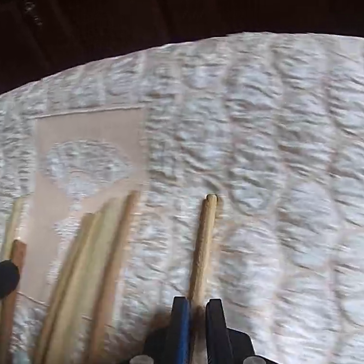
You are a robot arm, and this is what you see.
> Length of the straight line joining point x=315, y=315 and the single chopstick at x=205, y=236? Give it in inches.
2.6 in
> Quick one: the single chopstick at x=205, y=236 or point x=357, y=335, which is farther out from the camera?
the single chopstick at x=205, y=236
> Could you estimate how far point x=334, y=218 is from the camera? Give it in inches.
5.1 in
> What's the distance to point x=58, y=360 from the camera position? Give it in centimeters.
12.2 cm
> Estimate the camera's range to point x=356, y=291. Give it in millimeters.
109 mm
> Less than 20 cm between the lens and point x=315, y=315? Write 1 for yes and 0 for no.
1
